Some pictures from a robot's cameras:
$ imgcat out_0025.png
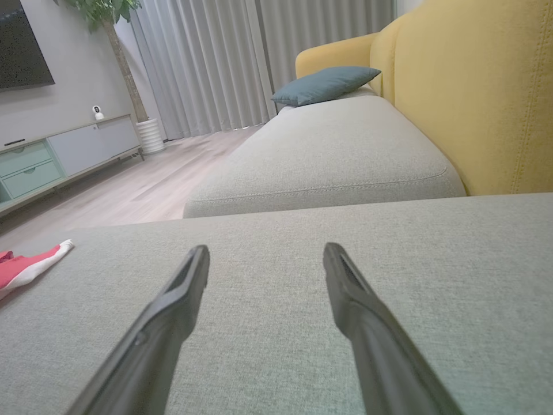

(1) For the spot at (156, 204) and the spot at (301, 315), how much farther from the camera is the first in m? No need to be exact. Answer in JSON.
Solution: {"estimate_m": 1.5}
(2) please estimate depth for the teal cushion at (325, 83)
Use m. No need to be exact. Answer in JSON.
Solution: {"estimate_m": 1.5}
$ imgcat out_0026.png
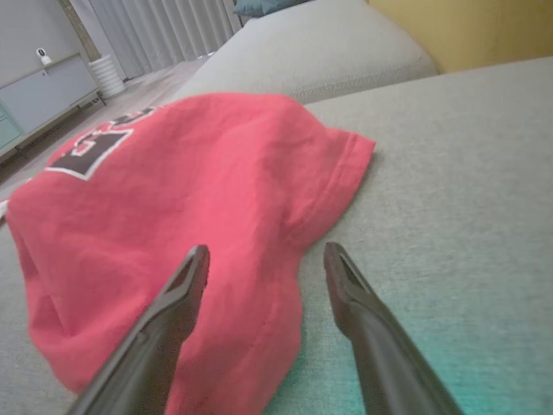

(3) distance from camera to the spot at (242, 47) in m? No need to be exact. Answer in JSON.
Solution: {"estimate_m": 0.8}
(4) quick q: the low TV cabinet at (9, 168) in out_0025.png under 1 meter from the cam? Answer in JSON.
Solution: {"estimate": false}
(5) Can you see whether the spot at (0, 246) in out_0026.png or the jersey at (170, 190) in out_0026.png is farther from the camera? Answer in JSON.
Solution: {"estimate": "spot at (0, 246) in out_0026.png"}
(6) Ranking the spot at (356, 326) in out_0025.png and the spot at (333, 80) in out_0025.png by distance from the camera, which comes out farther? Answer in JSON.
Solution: {"estimate": "spot at (333, 80) in out_0025.png"}
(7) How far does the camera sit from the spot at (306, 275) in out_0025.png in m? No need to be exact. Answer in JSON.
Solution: {"estimate_m": 0.2}
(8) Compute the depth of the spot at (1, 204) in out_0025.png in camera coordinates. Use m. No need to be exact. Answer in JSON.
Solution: {"estimate_m": 1.8}
